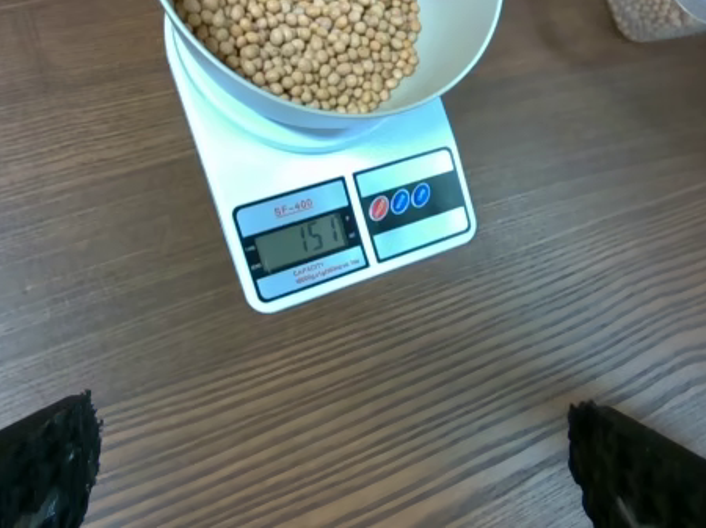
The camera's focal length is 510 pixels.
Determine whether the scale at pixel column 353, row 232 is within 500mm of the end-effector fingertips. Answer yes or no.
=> yes
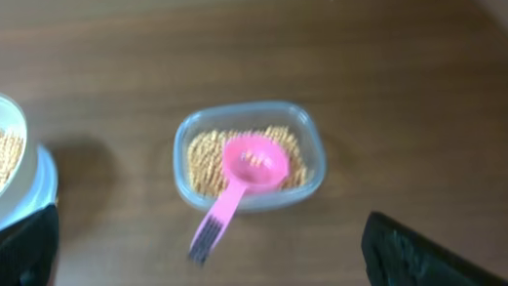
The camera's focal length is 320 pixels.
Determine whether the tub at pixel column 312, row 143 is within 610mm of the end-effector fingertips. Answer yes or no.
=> yes
